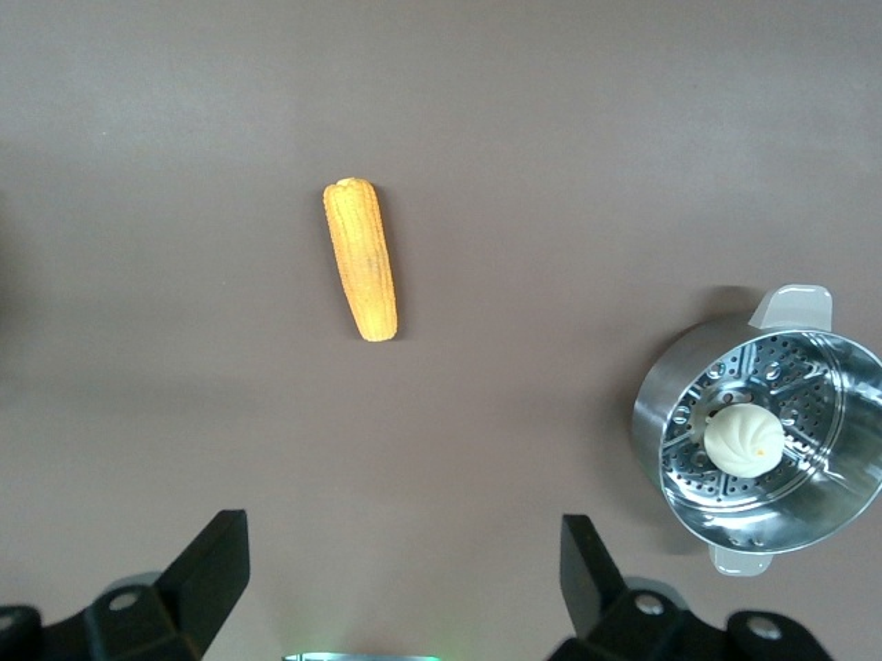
Question: The corn less wide than 3 cm?
Answer: no

Question: For the perforated steel steamer pot and the corn, which is farther from the camera? Answer in a sentence.
Answer: Between the perforated steel steamer pot and the corn, the one lying at greater depth is the perforated steel steamer pot.

Question: Along its longest axis, how long is the corn in centimetres? Answer in a sentence.
Answer: In the real world, the longest dimension of the corn is about 15.3 cm.

